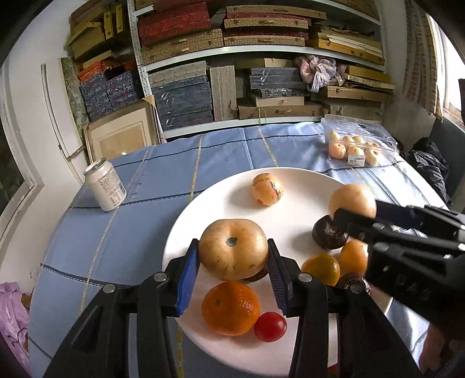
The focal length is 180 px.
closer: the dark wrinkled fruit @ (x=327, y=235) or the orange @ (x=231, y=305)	the orange
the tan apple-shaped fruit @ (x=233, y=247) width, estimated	1.7 in
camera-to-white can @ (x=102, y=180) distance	9.7 in
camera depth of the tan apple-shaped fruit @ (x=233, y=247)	4.1 in
